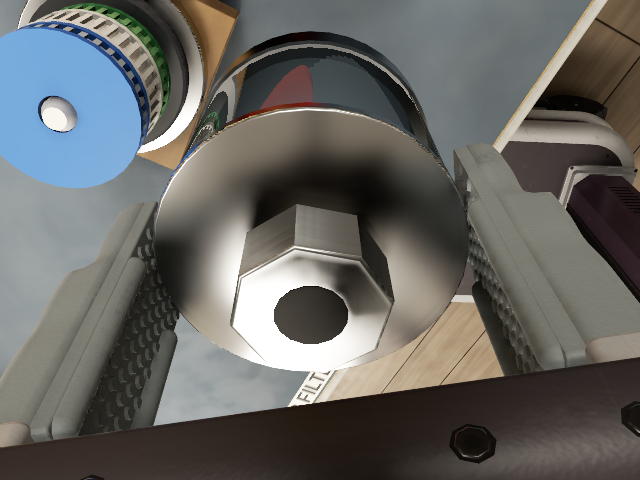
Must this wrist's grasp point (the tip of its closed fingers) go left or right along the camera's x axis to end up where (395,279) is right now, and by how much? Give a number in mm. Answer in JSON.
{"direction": "right", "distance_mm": 21}

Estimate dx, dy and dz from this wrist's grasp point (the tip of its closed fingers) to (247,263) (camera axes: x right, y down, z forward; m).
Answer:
(-0.013, 0.011, -0.038)

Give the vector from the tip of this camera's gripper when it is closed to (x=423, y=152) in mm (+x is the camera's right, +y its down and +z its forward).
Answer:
(25, -13, -32)

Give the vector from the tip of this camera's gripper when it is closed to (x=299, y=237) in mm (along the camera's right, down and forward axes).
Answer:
(-2, 5, -41)

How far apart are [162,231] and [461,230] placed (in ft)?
0.231

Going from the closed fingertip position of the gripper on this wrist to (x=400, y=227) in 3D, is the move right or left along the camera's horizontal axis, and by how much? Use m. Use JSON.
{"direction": "right", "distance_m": 0.021}

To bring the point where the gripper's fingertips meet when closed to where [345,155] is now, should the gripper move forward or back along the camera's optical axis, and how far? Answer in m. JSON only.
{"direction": "back", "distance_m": 0.033}

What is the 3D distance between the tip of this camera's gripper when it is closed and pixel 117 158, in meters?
0.087

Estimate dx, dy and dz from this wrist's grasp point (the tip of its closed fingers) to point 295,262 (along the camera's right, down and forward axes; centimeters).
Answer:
(-0.3, 1.0, -4.1)

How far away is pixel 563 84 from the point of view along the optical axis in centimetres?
119.3

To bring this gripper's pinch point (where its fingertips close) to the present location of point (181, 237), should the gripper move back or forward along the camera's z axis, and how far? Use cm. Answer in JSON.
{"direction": "back", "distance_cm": 2.2}

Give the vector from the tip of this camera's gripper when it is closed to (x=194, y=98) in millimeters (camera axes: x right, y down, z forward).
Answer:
(-54, -57, 96)

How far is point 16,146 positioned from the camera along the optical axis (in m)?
0.197

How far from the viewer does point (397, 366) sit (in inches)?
63.93

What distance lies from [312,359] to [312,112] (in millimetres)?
54

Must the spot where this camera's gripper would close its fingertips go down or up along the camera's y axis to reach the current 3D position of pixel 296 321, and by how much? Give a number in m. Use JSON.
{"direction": "down", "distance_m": 0.023}

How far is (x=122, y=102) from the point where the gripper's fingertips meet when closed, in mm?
84

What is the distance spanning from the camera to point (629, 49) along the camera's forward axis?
3.792 feet

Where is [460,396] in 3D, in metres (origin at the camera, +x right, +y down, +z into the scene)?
(0.016, 0.018, 0.064)

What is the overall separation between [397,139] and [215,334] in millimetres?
71
